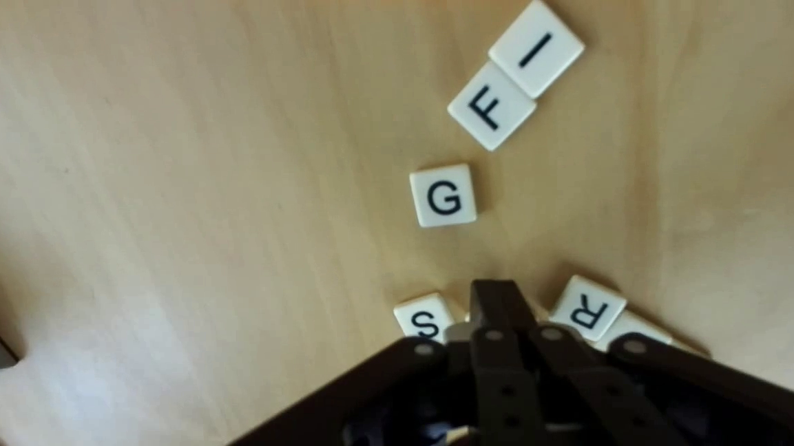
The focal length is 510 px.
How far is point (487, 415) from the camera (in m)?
0.091
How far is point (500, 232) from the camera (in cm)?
16.5
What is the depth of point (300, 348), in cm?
20.4
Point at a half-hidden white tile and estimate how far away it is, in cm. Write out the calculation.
Position in the image: (591, 305)
Edge pixels: (561, 295), (612, 321)
Apparent size = sqrt((612 - 561)^2 + (321 - 295)^2) = 57 px
Actual size ≈ 1.8 cm
Distance = focal length * actual size / apparent size = 510 * 1.8 / 57 = 16.1 cm
